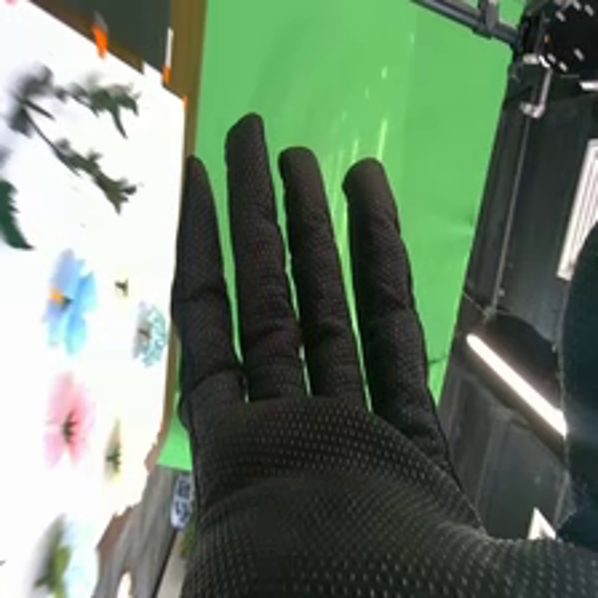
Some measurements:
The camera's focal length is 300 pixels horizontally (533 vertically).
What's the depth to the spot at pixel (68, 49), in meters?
0.231 meters, roughly.
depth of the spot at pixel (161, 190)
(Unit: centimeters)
It's about 41.6 centimeters away.
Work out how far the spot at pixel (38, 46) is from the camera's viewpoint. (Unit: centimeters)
I'd say 20.7 centimeters.
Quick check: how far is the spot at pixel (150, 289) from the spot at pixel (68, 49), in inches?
My estimate is 8.5 inches.
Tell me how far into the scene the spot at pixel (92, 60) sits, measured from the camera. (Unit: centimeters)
Maybe 25.8 centimeters.
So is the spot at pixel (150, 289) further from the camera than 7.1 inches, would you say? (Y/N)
Y
